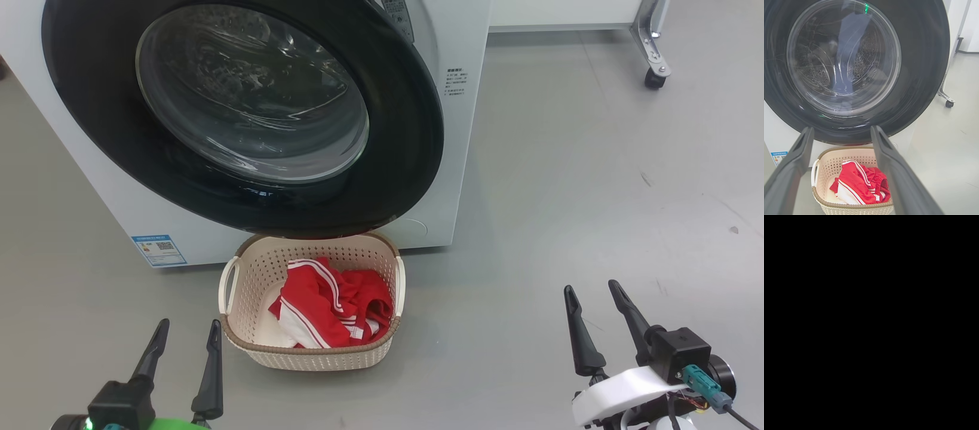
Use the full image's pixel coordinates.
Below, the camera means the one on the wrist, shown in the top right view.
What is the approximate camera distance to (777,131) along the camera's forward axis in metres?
0.44

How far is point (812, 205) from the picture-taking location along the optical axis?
47.6cm

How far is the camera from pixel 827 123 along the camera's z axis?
17.44 inches

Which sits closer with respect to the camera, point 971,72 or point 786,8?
point 786,8

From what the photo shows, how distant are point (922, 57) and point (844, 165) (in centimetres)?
38.9

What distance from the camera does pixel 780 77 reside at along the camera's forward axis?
361mm

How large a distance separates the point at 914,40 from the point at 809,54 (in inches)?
10.41

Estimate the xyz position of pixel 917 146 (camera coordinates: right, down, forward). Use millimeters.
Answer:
(226, 196, 803)

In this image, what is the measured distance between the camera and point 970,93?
4.847ft

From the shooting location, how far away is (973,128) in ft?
3.28

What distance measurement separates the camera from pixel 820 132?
437 mm

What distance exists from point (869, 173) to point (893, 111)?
0.804 ft

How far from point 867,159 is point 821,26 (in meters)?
0.48

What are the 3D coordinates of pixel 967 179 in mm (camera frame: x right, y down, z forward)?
(382, 289, 672)

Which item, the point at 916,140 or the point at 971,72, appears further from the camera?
the point at 971,72

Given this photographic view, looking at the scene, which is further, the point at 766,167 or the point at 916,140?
the point at 916,140

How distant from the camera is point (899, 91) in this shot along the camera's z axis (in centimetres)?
39.7

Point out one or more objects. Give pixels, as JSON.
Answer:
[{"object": "perforated steel drum", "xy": [864, 56]}]
